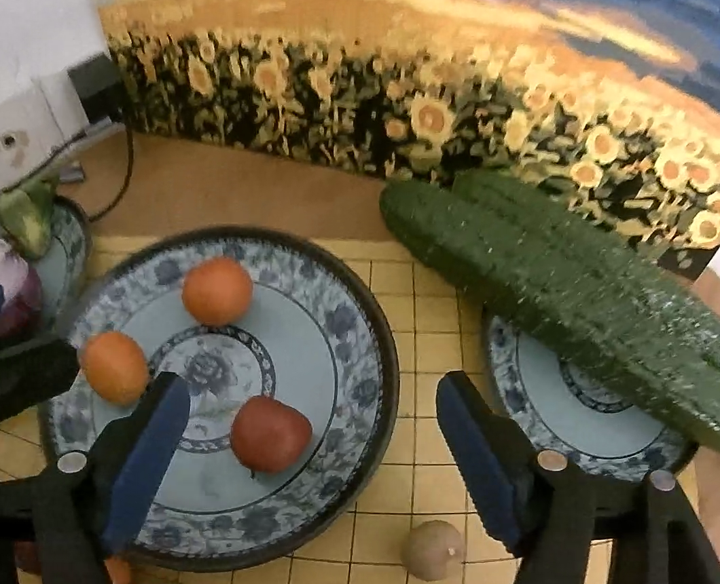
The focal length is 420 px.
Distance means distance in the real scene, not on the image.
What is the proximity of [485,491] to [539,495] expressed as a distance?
12 mm

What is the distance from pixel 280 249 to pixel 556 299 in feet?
0.464

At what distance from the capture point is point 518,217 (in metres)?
0.186

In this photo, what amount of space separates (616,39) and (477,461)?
20.4 cm

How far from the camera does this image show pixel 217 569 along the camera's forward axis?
0.410 ft

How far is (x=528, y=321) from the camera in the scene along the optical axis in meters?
0.173

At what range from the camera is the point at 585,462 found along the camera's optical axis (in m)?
0.161

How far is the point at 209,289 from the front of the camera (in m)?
0.185

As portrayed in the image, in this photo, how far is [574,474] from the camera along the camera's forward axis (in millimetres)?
72

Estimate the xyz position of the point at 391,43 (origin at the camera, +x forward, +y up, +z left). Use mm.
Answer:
(205, 139, -21)

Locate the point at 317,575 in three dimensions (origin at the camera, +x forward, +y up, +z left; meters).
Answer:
(0.142, -0.117, 0.014)

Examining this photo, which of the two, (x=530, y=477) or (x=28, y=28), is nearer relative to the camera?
(x=530, y=477)

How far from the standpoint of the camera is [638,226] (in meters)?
0.226

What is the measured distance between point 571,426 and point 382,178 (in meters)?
0.200

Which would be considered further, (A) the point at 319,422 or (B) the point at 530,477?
(A) the point at 319,422

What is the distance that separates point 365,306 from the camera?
0.650 ft

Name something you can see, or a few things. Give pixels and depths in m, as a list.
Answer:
- yellow checked mat (416, 490): 0.165 m
- red fruit (272, 434): 0.148 m
- desk (246, 192): 0.280 m
- big plate (368, 300): 0.198 m
- cucumbers (571, 287): 0.163 m
- small plate (585, 442): 0.169 m

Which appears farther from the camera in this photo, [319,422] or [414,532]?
[319,422]
